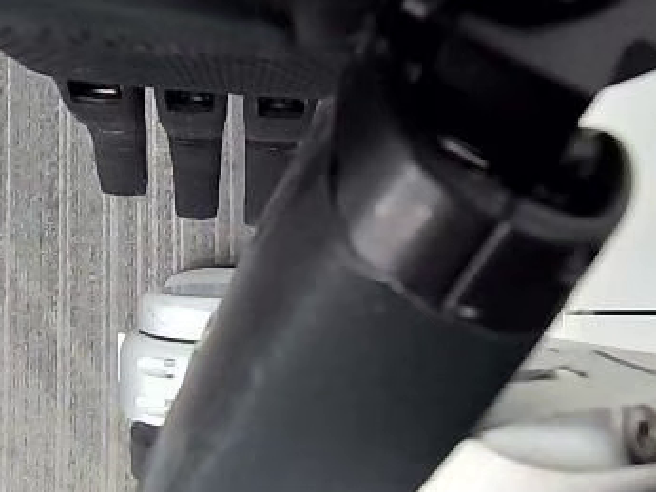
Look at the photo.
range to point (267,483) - 3 inches
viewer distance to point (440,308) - 2 inches
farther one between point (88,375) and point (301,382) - point (88,375)
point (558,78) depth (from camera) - 2 inches
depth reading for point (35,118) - 24 inches
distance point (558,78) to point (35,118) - 26 inches
